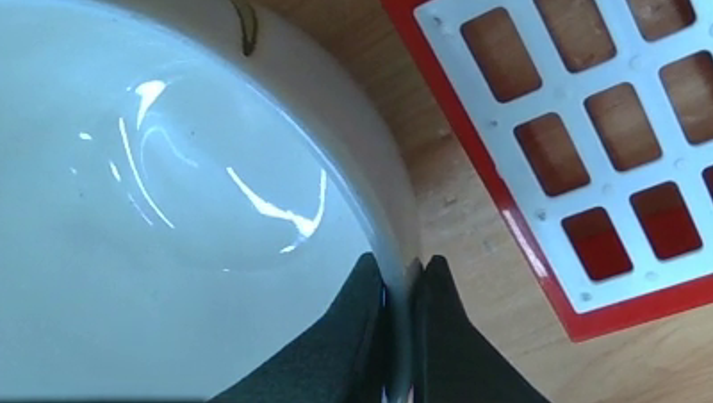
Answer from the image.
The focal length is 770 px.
Depth reading at the surface at <414, 295>?
Answer:
Approx. 12.2 centimeters.
Report the depth value at the surface at <81, 106>.
Answer:
Approx. 17.3 centimeters.
Could you check which is nearer to the camera, the surface at <259, 13> or the surface at <389, 91>?
Answer:
The surface at <259, 13>.
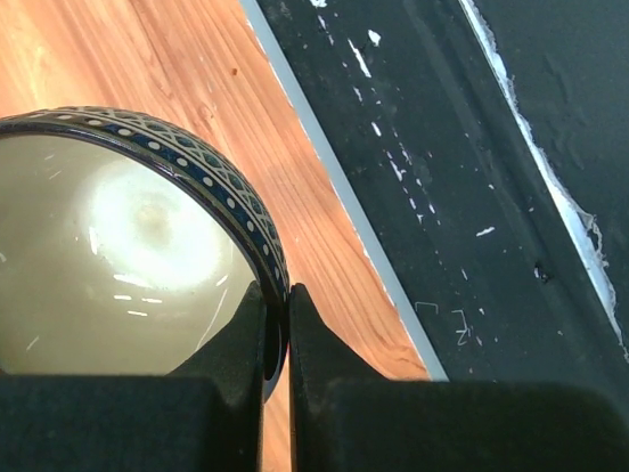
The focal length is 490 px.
Depth reading at the surface at <376, 149>?
Answer:
Approx. 25.0 centimeters.
Report the depth value at the surface at <256, 249>.
Answer:
Approx. 11.6 centimeters.
Could you check which is nearer to the camera, the surface at <578, 60> or the surface at <187, 143>?
Answer:
The surface at <187, 143>.
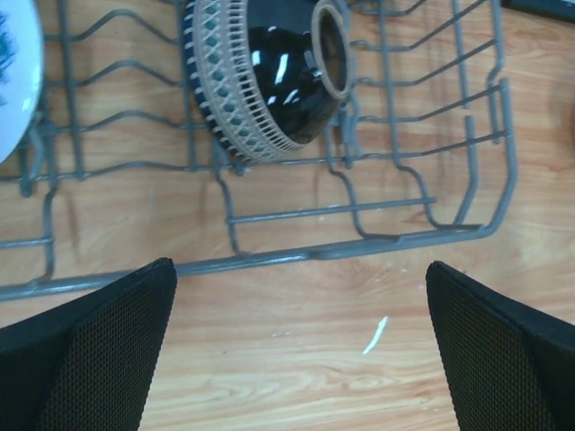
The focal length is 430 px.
Depth reading at the surface at <92, 220>?
Answer:
Approx. 27.7 centimeters.
Report the depth value at the surface at <297, 168>.
Answer:
Approx. 31.9 centimeters.
Could you check which is nearer to the camera, the surface at <121, 52> or the surface at <363, 176>?
Answer:
The surface at <121, 52>.
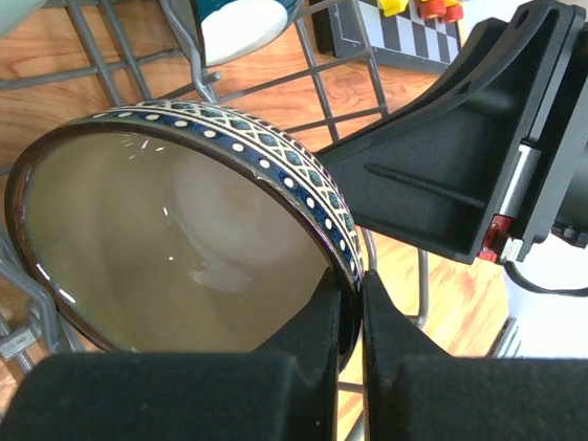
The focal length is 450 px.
Depth reading at the surface at <91, 175>?
Answer:
Approx. 14.8 centimeters.
Report the depth value at the surface at <171, 221>.
Answer:
Approx. 16.9 centimeters.
Could you check which is nearer to the camera, the surface at <552, 283> or the surface at <263, 273>?
Answer:
The surface at <263, 273>.
